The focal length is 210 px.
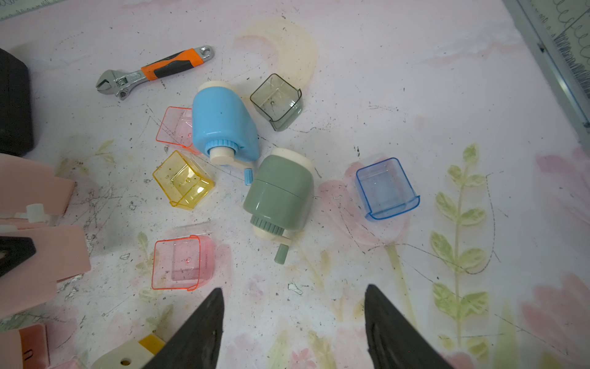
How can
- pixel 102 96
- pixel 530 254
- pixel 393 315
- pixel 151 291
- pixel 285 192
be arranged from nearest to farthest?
1. pixel 393 315
2. pixel 285 192
3. pixel 530 254
4. pixel 151 291
5. pixel 102 96

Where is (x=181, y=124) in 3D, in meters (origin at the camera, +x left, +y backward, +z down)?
(0.170, -0.317, -0.081)

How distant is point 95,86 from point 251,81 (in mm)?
266

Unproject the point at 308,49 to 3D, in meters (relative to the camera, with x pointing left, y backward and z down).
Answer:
(-0.026, -0.319, -0.189)

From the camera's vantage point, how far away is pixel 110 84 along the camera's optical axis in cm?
33.8

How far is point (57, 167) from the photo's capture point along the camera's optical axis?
1.081ft

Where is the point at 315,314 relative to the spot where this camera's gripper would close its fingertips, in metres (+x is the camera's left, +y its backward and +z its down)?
(-0.026, -0.138, 0.090)

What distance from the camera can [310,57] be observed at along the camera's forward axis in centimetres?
31.5

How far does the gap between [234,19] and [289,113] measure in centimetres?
21.1

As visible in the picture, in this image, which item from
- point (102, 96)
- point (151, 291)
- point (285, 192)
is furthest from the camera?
point (102, 96)

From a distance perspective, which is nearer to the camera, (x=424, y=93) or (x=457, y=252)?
(x=457, y=252)

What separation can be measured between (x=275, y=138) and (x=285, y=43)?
6.01 inches

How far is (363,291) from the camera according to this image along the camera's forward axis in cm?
23.2

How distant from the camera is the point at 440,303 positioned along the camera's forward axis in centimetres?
21.9

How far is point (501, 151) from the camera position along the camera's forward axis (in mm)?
247

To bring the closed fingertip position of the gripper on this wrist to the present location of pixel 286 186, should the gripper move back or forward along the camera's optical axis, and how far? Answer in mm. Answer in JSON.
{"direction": "forward", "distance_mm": 90}

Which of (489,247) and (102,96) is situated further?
(102,96)

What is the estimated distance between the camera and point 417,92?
279 mm

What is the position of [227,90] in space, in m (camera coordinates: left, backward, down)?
(0.071, -0.228, -0.092)

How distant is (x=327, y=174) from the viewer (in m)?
0.269

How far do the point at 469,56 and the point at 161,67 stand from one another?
454 mm

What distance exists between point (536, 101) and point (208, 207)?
0.436m

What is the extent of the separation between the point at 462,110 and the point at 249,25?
0.339 metres

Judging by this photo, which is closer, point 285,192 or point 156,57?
point 285,192

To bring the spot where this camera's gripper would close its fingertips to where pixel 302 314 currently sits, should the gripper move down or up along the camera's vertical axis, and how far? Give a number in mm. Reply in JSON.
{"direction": "down", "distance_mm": 91}

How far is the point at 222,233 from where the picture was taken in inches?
10.60

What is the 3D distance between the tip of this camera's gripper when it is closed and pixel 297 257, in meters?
0.159
